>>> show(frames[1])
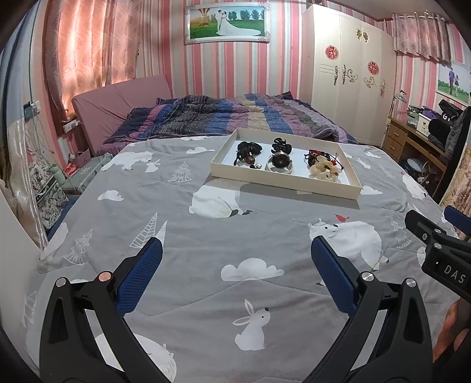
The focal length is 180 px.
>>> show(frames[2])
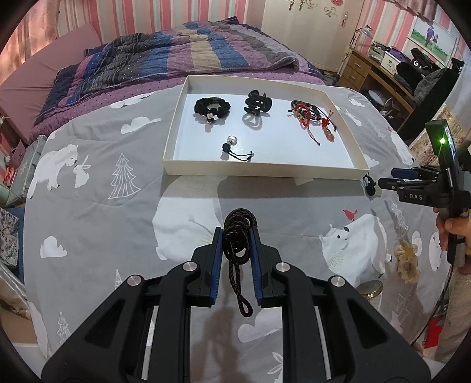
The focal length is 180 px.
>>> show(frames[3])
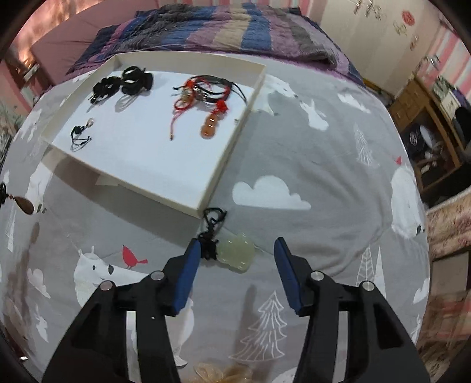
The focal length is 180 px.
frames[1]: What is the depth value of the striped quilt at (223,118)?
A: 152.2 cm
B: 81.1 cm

A

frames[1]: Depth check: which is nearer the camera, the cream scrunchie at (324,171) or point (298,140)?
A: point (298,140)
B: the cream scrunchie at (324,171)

B

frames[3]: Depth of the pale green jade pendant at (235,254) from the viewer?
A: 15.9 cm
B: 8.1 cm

A

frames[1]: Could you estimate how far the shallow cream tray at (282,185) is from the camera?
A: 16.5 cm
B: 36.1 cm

B

